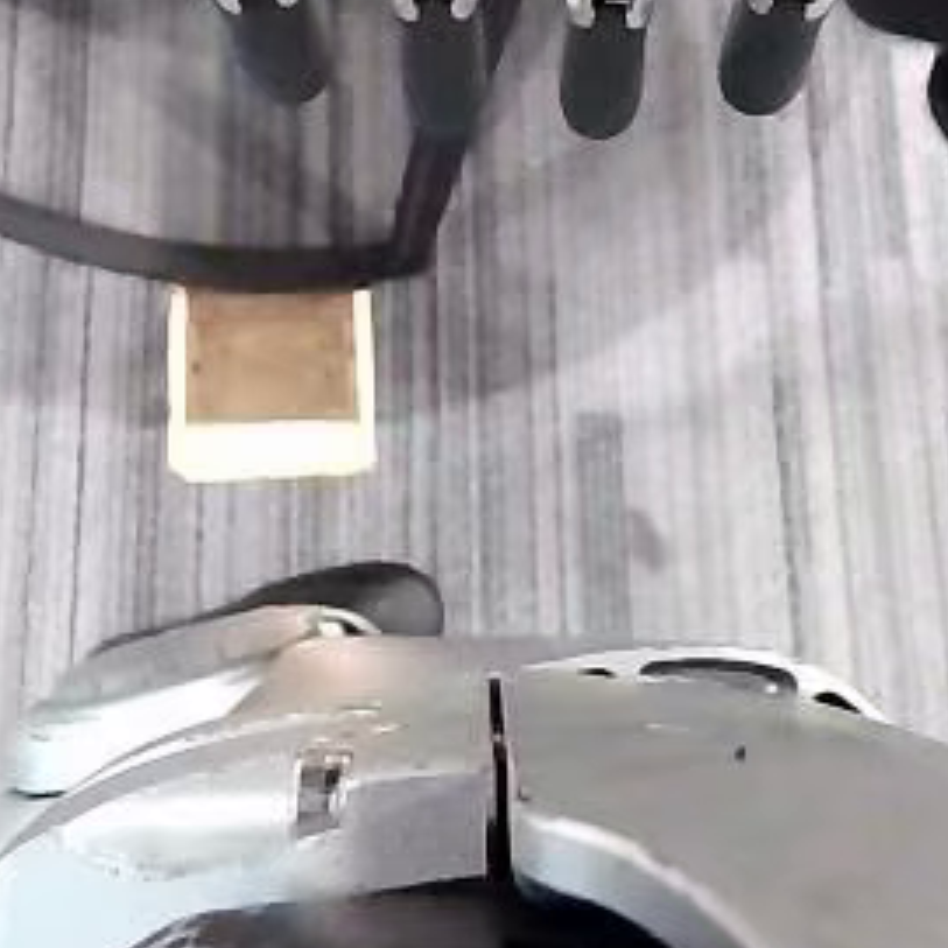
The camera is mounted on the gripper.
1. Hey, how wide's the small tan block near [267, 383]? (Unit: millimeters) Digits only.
111
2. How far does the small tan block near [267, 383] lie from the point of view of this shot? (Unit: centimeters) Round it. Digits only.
58
